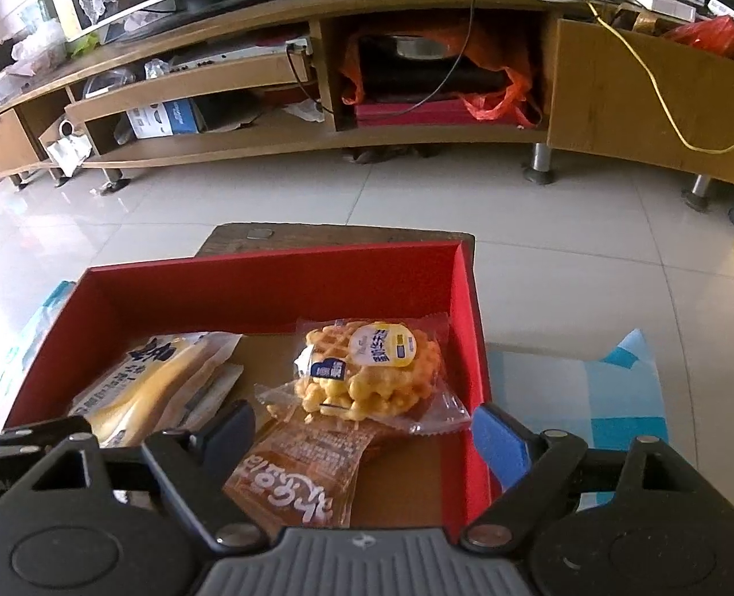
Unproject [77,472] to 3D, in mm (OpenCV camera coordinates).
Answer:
(-61, 36, 69)

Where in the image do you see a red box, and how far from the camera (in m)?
(266, 278), 0.274 m

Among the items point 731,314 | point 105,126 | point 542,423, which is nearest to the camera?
point 542,423

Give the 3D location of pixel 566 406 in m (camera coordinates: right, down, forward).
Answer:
(0.121, 0.065, 0.234)

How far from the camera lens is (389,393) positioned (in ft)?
0.68

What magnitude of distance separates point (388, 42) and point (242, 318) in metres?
0.65

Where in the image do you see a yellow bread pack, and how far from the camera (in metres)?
(152, 382), 0.225 metres

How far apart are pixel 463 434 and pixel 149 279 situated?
0.23m

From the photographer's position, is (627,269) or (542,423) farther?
(627,269)

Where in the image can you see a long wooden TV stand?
[359,83]

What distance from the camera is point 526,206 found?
2.480 ft

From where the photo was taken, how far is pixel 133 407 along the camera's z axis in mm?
209

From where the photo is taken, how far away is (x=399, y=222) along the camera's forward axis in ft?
2.52

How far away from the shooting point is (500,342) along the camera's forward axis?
57.3 centimetres

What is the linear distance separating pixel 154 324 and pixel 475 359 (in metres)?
0.24

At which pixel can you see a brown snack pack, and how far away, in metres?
(296, 478), 0.190 metres

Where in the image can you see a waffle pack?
(370, 369)

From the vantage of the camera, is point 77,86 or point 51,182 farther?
point 51,182

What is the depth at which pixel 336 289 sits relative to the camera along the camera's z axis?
27.7cm

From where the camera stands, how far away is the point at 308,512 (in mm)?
178

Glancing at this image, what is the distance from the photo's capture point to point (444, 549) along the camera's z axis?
0.05m

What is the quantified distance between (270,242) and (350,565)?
1.240ft
